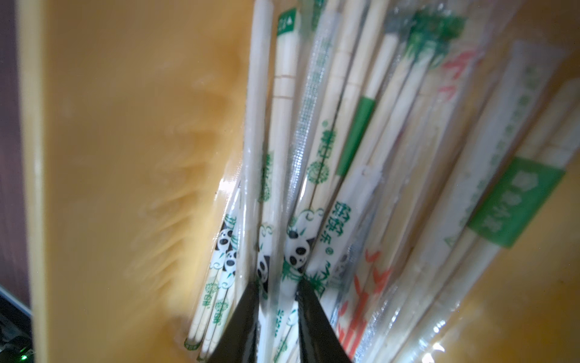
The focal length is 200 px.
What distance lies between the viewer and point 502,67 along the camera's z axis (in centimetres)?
6.7

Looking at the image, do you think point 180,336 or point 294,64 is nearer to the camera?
point 294,64

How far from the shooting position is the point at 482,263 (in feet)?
0.26

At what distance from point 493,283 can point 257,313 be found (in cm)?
9.6

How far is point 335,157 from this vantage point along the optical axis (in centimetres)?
8.7

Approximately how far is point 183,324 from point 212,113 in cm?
12.4

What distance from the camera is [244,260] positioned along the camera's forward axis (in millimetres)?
96

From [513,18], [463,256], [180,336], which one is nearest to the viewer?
[513,18]

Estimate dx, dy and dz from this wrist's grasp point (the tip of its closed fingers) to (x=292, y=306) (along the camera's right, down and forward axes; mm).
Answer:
(3, 4, -2)

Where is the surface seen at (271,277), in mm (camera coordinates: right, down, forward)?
(-6, 41, 92)

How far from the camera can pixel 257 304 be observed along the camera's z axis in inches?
3.31

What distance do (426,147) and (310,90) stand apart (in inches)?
1.97

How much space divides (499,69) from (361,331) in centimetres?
11.0

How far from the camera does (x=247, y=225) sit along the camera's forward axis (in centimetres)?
9.2

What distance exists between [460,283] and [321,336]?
65mm

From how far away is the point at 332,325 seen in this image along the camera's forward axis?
70 mm

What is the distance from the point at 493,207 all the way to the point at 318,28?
88mm

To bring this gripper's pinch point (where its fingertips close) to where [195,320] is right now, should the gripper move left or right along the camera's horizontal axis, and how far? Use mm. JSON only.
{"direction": "left", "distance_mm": 55}

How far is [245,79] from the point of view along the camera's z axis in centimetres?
9.2

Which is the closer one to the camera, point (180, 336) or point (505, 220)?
point (505, 220)

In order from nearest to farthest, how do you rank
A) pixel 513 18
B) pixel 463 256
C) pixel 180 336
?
1. pixel 513 18
2. pixel 463 256
3. pixel 180 336

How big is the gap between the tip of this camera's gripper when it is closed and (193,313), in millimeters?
69

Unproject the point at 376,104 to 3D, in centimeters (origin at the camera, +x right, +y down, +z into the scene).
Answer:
(3.7, -2.8, 8.0)

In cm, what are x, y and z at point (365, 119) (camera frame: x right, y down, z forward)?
(3.3, -2.3, 8.3)

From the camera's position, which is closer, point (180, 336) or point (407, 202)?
point (407, 202)

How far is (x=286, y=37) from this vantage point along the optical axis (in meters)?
0.07

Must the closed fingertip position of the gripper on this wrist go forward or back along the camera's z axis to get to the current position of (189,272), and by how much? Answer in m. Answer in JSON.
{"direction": "forward", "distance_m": 0.023}
